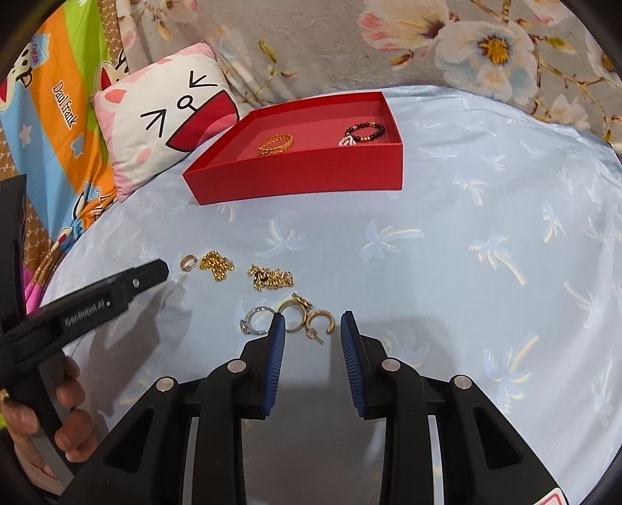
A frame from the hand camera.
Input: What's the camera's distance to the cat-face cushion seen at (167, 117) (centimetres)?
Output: Approximately 37.9 centimetres.
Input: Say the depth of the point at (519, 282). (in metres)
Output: Approximately 0.123 metres.
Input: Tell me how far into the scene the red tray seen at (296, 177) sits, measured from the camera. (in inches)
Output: Approximately 8.9 inches.
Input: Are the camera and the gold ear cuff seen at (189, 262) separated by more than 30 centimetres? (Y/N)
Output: N.
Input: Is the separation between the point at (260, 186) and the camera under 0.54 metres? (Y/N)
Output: Y.
